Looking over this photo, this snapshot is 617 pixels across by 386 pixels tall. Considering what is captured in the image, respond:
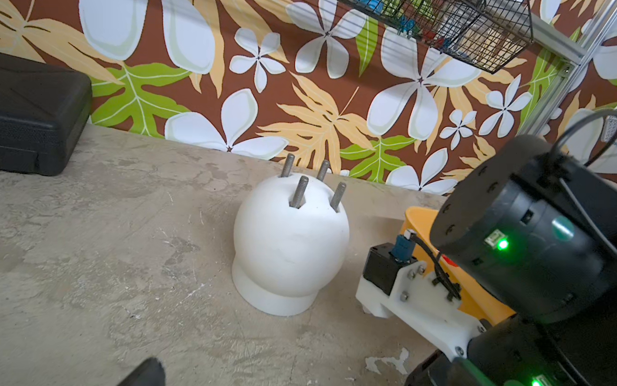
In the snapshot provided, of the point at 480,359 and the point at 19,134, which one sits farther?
the point at 19,134

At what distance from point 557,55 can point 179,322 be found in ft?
2.985

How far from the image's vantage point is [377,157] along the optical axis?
734mm

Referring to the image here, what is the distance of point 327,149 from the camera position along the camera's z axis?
0.680m

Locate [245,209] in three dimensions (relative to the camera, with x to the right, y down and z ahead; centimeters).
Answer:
(-5.9, 1.5, 29.4)

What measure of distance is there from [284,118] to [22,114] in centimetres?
38.9

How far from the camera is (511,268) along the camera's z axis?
0.132m

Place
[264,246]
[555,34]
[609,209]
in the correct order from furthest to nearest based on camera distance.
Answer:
[555,34] > [264,246] > [609,209]

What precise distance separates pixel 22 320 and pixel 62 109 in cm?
22.9

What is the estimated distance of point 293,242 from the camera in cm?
26.8

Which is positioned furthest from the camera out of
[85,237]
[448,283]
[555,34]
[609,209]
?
[555,34]

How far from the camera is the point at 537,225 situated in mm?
128

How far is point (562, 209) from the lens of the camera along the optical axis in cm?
12.6

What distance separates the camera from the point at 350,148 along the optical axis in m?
0.698

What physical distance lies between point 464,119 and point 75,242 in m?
0.780

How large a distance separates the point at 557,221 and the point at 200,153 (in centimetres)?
49.7

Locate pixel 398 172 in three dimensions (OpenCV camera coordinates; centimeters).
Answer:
(22.1, -4.7, 77.8)

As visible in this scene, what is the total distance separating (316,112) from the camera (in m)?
0.631

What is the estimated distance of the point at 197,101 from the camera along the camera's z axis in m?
0.551

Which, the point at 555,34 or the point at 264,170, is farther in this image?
the point at 555,34

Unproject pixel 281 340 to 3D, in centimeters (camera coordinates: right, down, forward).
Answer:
(-2.5, 12.9, 29.0)

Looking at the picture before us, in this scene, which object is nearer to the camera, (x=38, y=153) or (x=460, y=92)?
(x=38, y=153)

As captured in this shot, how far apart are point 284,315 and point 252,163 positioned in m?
0.309
